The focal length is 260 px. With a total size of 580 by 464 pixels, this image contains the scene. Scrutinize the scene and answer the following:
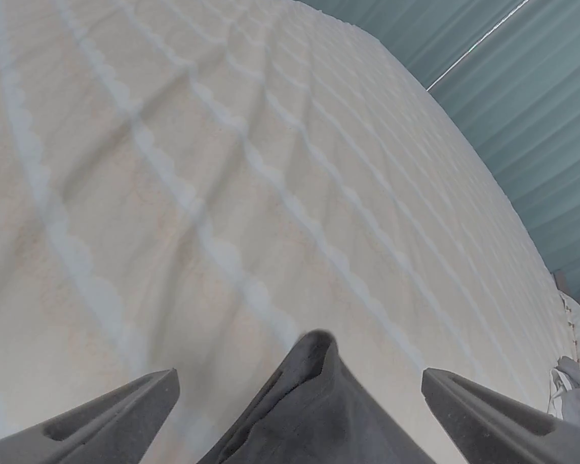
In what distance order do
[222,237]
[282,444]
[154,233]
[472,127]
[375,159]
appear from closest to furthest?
[282,444] < [154,233] < [222,237] < [375,159] < [472,127]

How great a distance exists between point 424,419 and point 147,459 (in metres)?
0.207

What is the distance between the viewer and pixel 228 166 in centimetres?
19.1

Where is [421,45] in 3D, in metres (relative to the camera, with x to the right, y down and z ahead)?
(0.680, -0.993, 1.126)

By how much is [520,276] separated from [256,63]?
746 millimetres

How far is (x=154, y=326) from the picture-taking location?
0.386ft

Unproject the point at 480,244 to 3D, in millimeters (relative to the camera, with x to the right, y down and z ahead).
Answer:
(355, 20, 423)

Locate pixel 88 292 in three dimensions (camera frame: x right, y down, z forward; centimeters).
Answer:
(-9.9, 2.8, 10.8)

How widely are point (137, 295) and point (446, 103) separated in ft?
5.229

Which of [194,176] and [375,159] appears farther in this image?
[375,159]

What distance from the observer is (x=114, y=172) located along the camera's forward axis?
14.4 cm

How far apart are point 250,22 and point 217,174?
34.5 cm

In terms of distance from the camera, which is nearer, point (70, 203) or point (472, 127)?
point (70, 203)

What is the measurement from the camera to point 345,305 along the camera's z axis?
0.623 ft

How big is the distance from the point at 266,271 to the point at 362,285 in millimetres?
88

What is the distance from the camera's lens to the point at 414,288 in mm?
246

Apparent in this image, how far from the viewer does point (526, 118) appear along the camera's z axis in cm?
97.8

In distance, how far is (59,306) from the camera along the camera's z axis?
98 millimetres

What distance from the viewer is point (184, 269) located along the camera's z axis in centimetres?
14.1

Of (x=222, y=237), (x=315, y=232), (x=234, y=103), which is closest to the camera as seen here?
(x=222, y=237)

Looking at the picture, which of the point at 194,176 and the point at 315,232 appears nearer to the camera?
the point at 194,176

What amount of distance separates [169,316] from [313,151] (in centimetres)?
20.3

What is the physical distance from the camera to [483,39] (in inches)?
36.56
